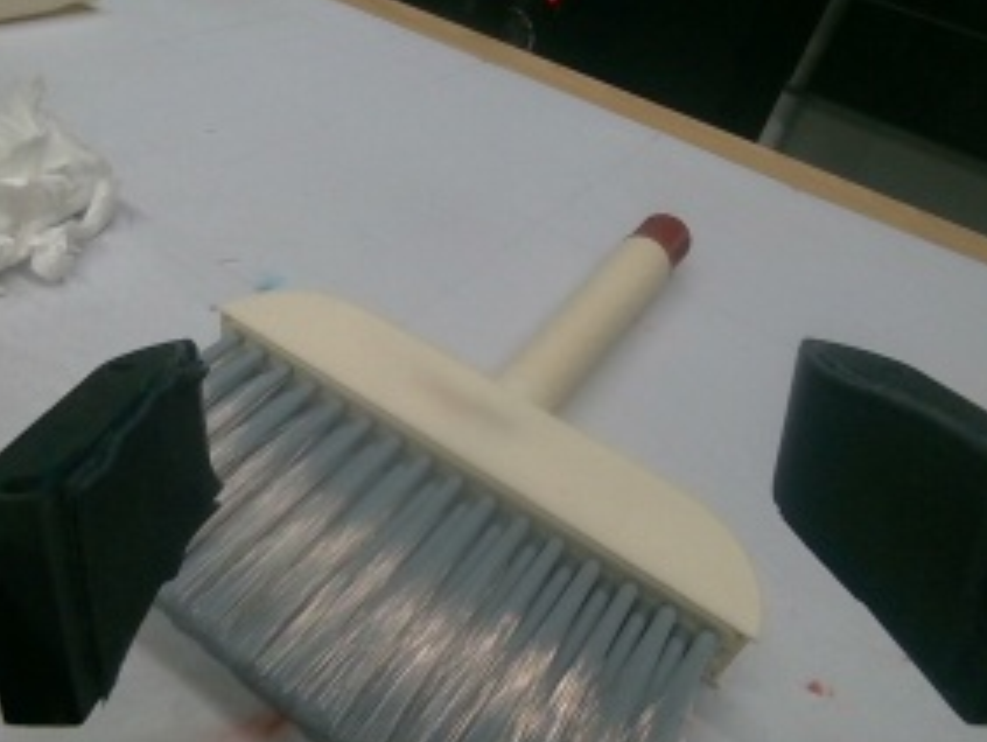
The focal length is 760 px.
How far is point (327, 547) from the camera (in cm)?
17.7
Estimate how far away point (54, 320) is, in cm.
23.4
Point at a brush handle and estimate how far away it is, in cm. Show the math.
Location: (544, 372)
Edge pixels: (579, 291), (623, 331)
Span in the image = √((623 - 579)² + (331 - 291)²) = 59 px
Real span ≈ 2.1 cm
Depth = focal length × real span / span in the image = 760 × 2.1 / 59 = 27.1 cm
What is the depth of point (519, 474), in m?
0.190
